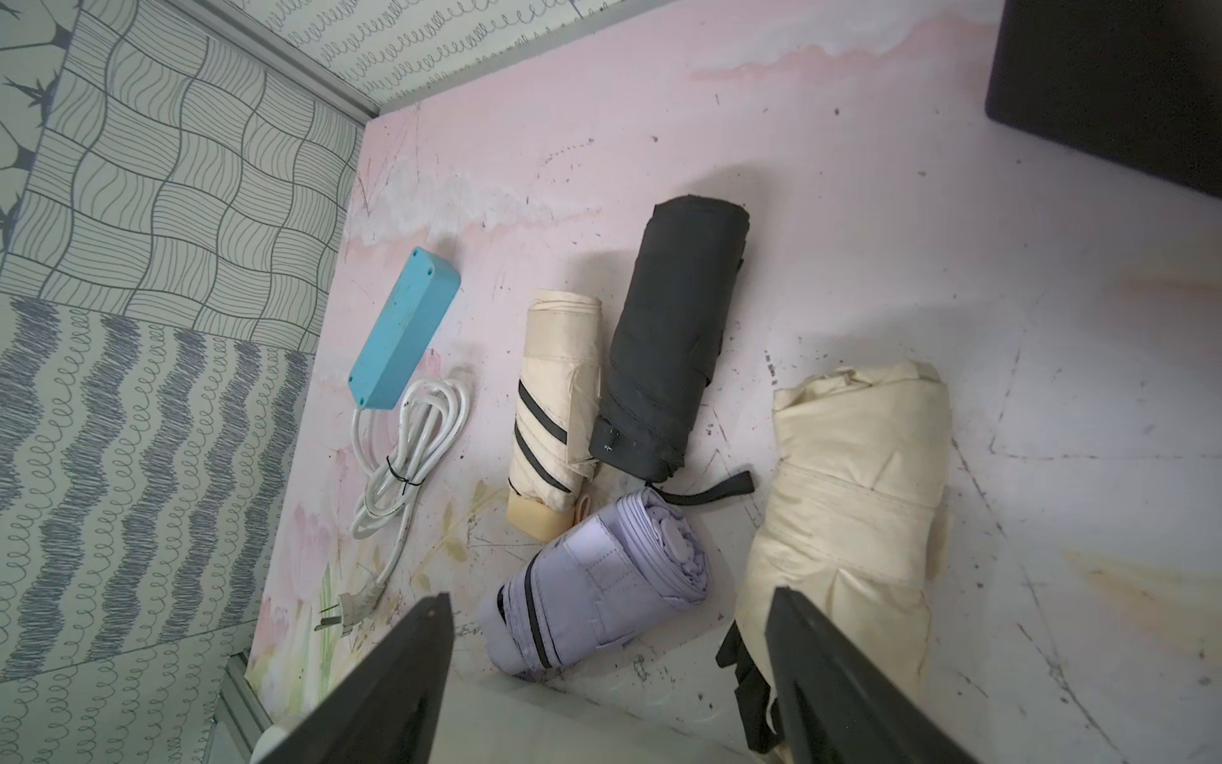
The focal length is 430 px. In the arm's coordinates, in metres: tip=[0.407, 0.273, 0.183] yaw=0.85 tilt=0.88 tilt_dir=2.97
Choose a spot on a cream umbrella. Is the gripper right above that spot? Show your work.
Cream umbrella: pixel (860, 476)
Going straight down, the gripper lands at: (747, 556)
Gap right in the image ≈ 0.047 m
Gap up in the image ≈ 0.031 m
Image right, in the arm's axes = (cos(yaw), sin(yaw)) = (cos(0.85), sin(0.85)) = (0.660, 0.751)
Image up, in the arm's axes = (-sin(yaw), cos(yaw)) = (-0.751, 0.660)
Move = gap right × image right + gap up × image up = 0.047 × (0.660, 0.751) + 0.031 × (-0.751, 0.660) = (0.008, 0.056) m
New position = tip + move = (0.407, 0.273) + (0.008, 0.056) = (0.415, 0.329) m
Distance to move = √(0.008² + 0.056²) = 0.057 m
Lined up (within 0.02 m)? 0.057 ≥ 0.02, so no
